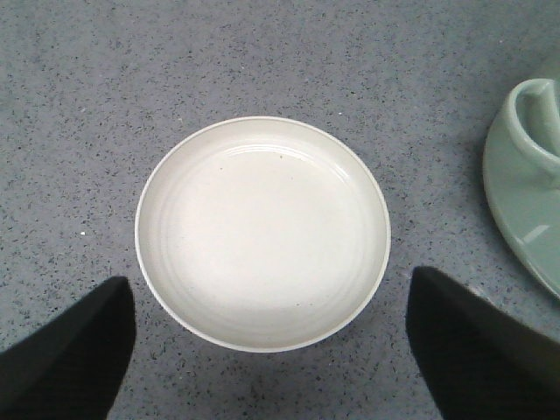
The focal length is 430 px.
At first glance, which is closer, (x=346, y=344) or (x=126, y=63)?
(x=346, y=344)

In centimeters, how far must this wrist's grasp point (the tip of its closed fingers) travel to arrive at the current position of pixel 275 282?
21.1

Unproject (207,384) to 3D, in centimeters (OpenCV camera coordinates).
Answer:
(-4.2, 13.2, 30.1)

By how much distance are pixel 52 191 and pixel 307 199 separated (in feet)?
0.70

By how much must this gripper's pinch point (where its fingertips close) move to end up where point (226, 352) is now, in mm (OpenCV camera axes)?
(-31, 84, 190)

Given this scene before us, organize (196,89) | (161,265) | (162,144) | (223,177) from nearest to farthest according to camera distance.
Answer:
(161,265) → (223,177) → (162,144) → (196,89)

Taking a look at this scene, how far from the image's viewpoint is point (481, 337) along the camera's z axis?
0.09 m

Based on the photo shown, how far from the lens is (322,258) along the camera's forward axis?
1.110 feet

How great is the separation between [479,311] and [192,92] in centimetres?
37.1

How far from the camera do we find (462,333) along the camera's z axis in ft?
0.30

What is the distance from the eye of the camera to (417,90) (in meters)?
0.44

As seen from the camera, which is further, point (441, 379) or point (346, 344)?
point (346, 344)

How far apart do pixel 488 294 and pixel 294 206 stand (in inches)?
6.48

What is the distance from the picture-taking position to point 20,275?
333 mm

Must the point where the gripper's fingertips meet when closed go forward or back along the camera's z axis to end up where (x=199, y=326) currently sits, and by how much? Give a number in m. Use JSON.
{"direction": "forward", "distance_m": 0.177}

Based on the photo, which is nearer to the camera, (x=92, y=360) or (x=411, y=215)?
(x=92, y=360)

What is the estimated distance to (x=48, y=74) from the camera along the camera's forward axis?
0.43m

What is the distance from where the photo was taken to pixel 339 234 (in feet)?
1.14

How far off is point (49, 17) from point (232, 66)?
0.20 metres

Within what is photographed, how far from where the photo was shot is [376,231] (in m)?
0.34

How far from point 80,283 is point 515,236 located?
32.6 centimetres

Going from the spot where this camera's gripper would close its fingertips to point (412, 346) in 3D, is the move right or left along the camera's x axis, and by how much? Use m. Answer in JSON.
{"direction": "right", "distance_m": 0.039}

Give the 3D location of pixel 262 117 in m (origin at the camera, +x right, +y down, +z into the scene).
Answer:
(-0.006, -0.064, 0.378)

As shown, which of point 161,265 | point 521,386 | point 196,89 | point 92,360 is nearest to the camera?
point 521,386

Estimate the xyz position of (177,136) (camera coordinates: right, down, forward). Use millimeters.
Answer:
(-84, -50, 396)

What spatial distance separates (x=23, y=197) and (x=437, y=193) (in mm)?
350

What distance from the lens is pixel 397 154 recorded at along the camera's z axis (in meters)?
0.40
